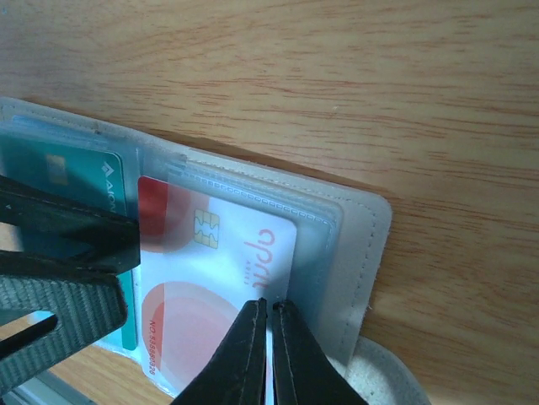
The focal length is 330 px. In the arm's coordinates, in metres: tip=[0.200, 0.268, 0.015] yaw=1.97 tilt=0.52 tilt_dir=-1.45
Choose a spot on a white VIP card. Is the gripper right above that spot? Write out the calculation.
White VIP card: pixel (214, 255)
Where the gripper would land: (269, 317)
Error right in the picture ≈ -0.020 m
Error up in the picture ≈ 0.015 m
Picture right, in the arm's axes = (cos(yaw), sin(yaw)) = (cos(1.97), sin(1.97)) = (-0.389, 0.921)
Picture up, in the arm's axes = (-sin(yaw), cos(yaw)) = (-0.921, -0.389)
Move = error right × picture right + error up × picture up = -0.020 × (-0.389, 0.921) + 0.015 × (-0.921, -0.389) = (-0.006, -0.024) m
Target = tip + move = (0.200, 0.268) + (-0.006, -0.024) = (0.194, 0.244) m
Distance to move = √((-0.006)² + (-0.024)²) = 0.025 m
Lined up (within 0.02 m)? 0.025 ≥ 0.02, so no
